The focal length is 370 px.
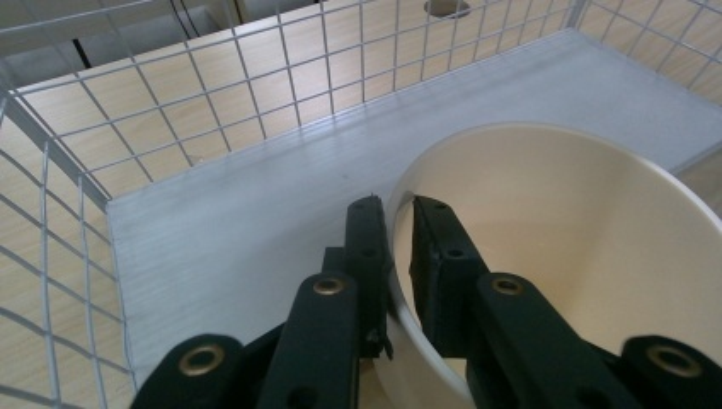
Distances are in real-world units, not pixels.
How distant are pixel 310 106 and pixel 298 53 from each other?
0.084 m

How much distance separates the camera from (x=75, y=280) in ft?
0.656

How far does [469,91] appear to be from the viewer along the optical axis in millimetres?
276

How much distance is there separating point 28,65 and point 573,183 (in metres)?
2.171

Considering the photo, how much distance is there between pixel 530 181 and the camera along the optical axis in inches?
6.52

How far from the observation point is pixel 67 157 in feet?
0.649

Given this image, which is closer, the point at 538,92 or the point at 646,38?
the point at 538,92

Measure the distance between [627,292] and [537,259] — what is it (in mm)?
41

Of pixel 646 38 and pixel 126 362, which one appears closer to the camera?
pixel 126 362

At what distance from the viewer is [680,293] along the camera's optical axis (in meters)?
0.114

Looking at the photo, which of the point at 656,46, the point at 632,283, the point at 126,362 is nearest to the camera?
the point at 632,283

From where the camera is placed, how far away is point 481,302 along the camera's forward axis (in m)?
0.069

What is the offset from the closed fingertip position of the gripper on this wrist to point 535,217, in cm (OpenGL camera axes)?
(7.2, 0.2, -5.9)

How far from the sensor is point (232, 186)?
224mm

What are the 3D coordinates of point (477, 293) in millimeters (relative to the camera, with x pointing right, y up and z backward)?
(22, -17, -71)

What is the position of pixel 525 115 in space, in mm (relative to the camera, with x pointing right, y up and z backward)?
(115, 63, -259)

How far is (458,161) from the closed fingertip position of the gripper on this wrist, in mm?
57

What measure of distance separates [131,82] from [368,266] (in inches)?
12.98

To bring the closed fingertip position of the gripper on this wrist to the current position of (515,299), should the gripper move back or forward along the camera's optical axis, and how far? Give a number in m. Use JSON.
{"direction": "back", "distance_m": 0.047}

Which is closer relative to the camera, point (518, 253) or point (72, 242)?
point (518, 253)

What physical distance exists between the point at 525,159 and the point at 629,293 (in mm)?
66

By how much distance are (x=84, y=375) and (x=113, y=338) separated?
0.061 feet

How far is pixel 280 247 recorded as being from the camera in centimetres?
19.7

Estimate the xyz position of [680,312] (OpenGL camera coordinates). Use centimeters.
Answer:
(9.7, -3.3, -11.2)

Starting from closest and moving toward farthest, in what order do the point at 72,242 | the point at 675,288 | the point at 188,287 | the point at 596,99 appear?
the point at 675,288 < the point at 188,287 < the point at 72,242 < the point at 596,99

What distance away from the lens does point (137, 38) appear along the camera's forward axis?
1.554 metres

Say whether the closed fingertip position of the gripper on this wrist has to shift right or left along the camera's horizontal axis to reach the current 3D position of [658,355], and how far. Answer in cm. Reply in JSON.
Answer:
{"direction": "right", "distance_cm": 3.6}
